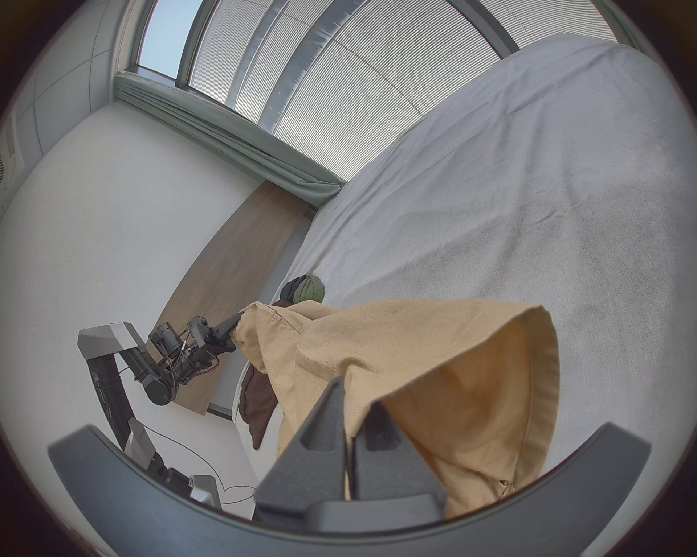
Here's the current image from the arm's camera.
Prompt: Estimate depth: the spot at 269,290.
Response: about 103.6cm

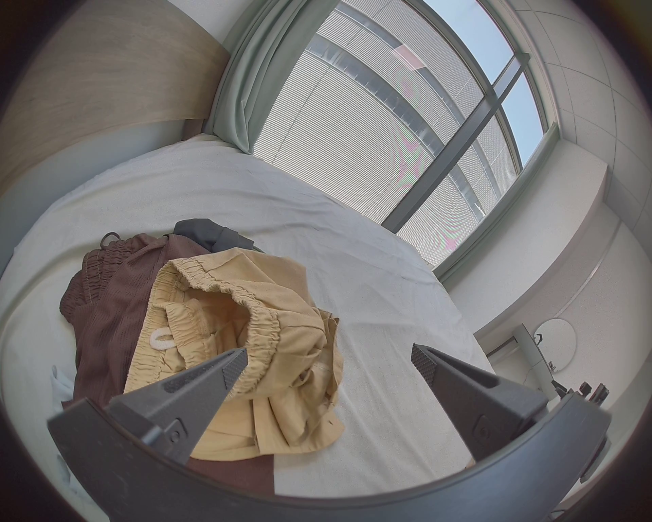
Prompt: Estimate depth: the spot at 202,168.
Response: about 48.3cm

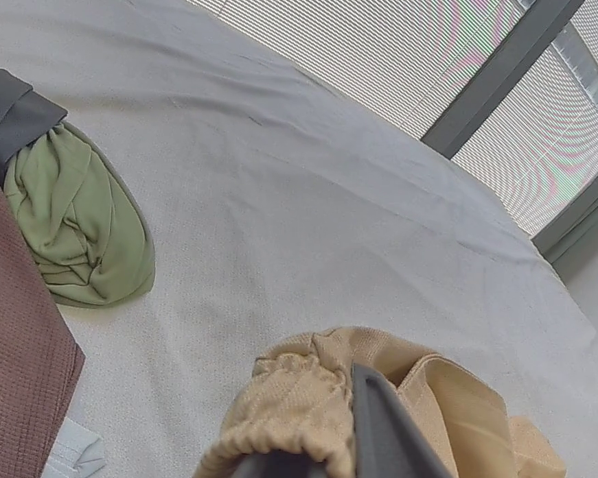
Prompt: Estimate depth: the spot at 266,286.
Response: about 32.5cm

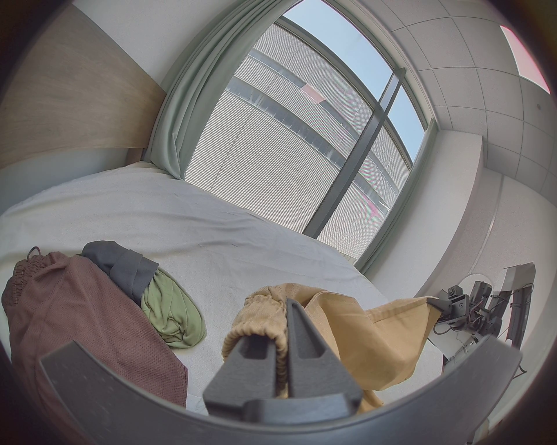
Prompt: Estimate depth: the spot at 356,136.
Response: about 135.9cm

